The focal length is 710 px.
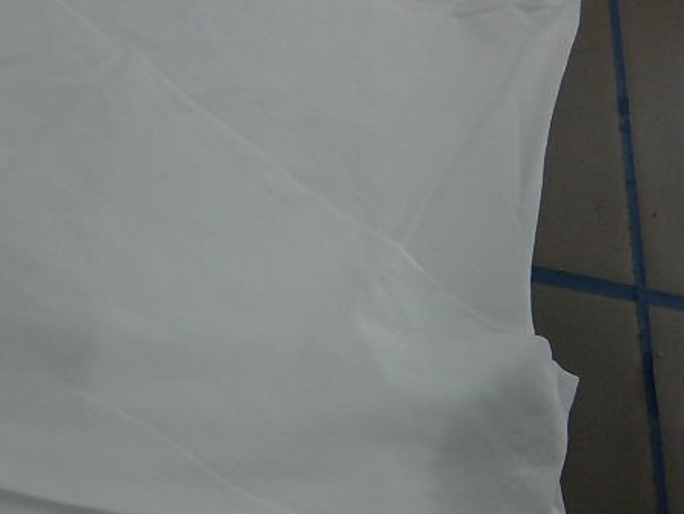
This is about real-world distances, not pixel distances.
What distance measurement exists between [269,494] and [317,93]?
7.52 inches

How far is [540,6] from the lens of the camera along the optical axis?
0.45 m

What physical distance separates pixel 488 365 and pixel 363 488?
9.4 cm

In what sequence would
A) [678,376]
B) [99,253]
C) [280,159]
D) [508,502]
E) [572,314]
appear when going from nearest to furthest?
[99,253] → [280,159] → [508,502] → [572,314] → [678,376]

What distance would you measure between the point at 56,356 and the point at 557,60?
337 mm

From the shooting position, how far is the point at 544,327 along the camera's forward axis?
0.41 meters

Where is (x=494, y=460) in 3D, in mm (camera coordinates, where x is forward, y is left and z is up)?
(358, -75, -101)

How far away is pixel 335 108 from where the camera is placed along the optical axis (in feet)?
1.18

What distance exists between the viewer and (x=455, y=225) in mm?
381

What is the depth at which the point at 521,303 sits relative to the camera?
390mm

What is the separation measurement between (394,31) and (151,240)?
7.40 inches

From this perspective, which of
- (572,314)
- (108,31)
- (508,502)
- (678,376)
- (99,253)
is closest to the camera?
(99,253)

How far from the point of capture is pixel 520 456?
0.37 meters

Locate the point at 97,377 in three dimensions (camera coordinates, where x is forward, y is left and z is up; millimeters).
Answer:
(268, 93, -46)

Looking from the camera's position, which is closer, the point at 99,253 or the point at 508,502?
the point at 99,253

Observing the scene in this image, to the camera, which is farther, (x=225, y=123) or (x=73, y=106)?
(x=225, y=123)

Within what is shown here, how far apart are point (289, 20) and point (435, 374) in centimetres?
19.0

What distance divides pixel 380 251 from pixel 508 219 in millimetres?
88

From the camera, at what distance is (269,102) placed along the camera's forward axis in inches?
13.38

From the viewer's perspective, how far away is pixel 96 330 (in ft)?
0.89

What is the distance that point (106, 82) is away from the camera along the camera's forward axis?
0.30 metres

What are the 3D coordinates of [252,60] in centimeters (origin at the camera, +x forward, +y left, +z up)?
(34.1, 4.3, 9.4)

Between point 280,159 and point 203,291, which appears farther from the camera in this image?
point 280,159
